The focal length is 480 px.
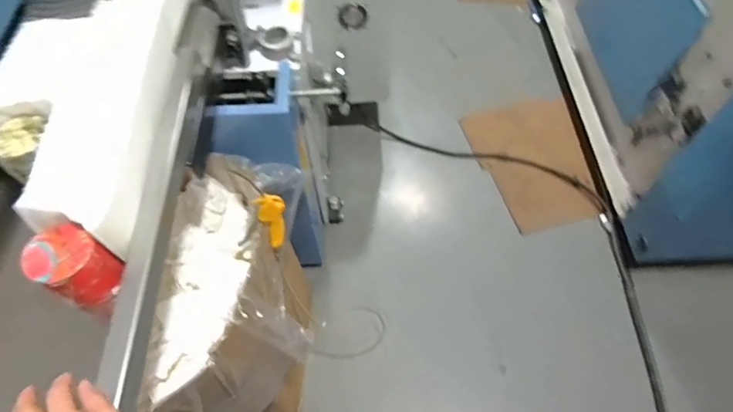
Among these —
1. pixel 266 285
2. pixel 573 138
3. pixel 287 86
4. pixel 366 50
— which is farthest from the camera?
pixel 366 50

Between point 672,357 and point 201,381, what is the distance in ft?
4.337

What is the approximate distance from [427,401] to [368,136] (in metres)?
0.953

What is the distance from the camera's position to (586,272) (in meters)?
1.556

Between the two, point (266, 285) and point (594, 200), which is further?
point (594, 200)

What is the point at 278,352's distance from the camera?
92.7cm

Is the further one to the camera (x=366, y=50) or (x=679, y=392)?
(x=366, y=50)

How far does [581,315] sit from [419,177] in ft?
2.376

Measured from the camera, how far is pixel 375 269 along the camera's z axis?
1.660m

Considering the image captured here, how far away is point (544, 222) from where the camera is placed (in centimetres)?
163.5

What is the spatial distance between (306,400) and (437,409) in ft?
1.289

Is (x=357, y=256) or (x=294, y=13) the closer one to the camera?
(x=294, y=13)

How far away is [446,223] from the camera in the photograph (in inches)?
68.84

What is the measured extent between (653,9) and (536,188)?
63.7 centimetres

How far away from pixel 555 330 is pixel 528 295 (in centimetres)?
13.8

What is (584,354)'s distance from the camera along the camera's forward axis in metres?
1.507

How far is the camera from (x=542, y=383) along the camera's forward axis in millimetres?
1522

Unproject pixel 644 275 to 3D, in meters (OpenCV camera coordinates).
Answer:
(0.851, 0.211, 1.460)

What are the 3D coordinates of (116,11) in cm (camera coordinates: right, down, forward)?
(-41.8, -32.5, 79.9)

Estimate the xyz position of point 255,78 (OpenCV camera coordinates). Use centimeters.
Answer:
(-25.4, -29.1, 108.6)

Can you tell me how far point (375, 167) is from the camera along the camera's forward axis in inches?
67.58

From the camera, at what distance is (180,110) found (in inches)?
31.04

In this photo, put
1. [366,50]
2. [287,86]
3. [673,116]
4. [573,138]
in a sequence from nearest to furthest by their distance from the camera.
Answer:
[287,86] < [673,116] < [573,138] < [366,50]
